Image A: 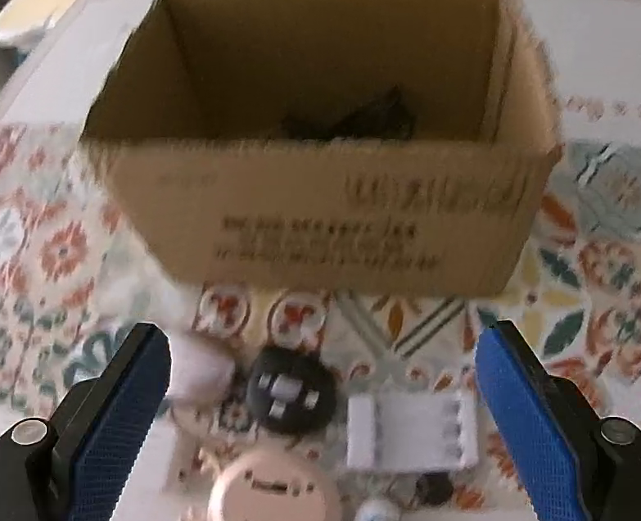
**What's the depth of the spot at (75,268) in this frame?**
37.6 centimetres

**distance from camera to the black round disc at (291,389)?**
28.4 centimetres

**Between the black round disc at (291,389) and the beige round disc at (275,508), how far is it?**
7.0 centimetres

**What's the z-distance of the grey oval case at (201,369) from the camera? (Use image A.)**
29.6 centimetres

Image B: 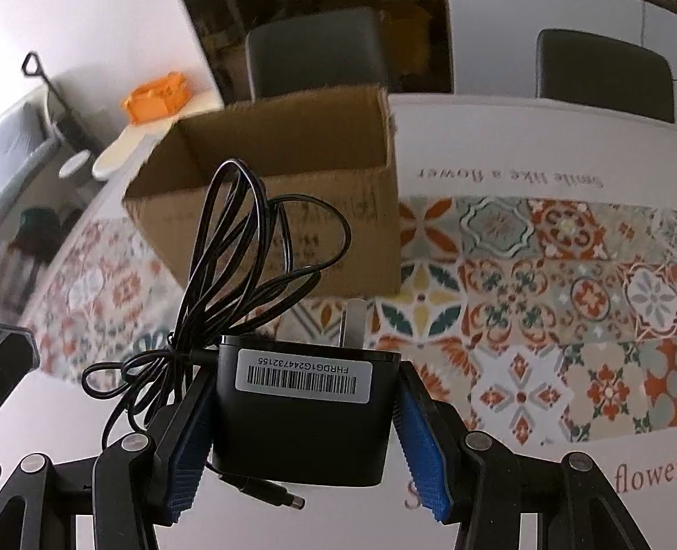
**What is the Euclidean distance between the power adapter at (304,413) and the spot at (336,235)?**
19.9 centimetres

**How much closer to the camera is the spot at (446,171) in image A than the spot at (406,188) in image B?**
24.2 centimetres

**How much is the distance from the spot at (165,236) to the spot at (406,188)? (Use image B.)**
29.3 centimetres

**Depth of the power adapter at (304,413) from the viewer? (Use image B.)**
9.3 centimetres

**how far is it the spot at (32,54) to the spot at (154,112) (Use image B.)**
81.1 centimetres

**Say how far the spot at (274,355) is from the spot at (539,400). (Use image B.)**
26.7 centimetres

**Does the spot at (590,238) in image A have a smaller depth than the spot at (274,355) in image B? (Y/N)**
N

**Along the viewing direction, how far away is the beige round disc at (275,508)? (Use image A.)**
24.4 centimetres

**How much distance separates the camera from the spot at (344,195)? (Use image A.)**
23.2 centimetres

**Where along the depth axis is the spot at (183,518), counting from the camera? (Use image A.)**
27.4 centimetres

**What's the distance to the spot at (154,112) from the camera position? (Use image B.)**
138.9 centimetres

